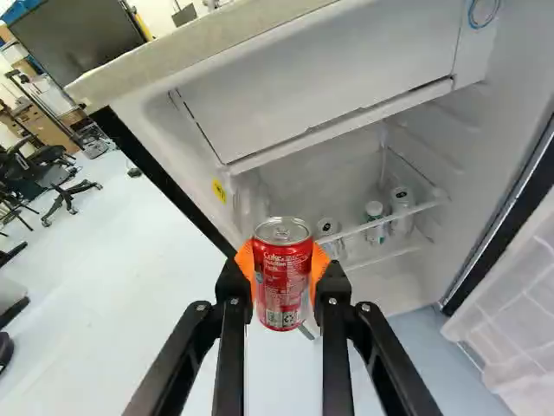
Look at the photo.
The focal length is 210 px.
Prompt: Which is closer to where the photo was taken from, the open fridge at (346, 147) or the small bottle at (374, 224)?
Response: Between the open fridge at (346, 147) and the small bottle at (374, 224), the one more in the foreground is the small bottle.

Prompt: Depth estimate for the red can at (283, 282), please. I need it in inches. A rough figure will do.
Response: The distance from the camera to the red can at (283, 282) is 7 inches.

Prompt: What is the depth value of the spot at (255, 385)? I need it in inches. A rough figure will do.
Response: The distance from the camera to the spot at (255, 385) comes out to 26 inches.

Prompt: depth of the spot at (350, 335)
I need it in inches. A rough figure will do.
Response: The distance from the camera to the spot at (350, 335) comes out to 5 inches.

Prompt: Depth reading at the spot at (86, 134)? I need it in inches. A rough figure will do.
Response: The spot at (86, 134) lies at roughly 154 inches from the camera.

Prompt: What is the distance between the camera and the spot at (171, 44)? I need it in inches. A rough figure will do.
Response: From where the picture was taken, the spot at (171, 44) is about 6 inches away.

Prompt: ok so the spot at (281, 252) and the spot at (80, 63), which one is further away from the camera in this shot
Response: In terms of distance to the camera, between the spot at (281, 252) and the spot at (80, 63) the larger belongs to the spot at (80, 63).

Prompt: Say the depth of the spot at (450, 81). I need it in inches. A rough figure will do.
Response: The range from the camera to the spot at (450, 81) is 11 inches.

